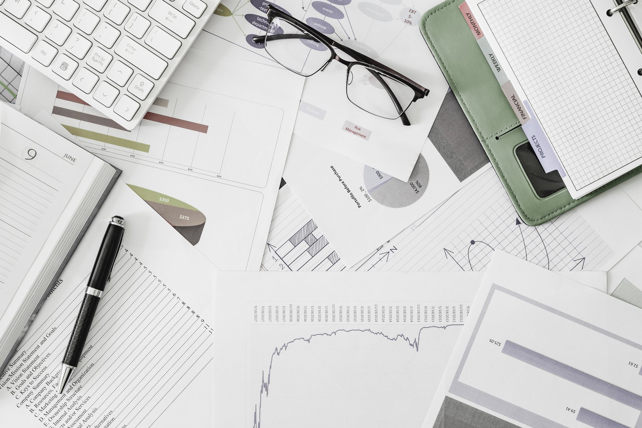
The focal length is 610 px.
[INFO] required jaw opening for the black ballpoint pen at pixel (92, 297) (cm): 1
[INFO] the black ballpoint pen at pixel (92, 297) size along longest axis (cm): 14
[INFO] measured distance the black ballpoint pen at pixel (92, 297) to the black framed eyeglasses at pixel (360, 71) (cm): 26
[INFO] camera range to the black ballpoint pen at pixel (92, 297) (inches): 18
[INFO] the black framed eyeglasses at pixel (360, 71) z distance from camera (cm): 47
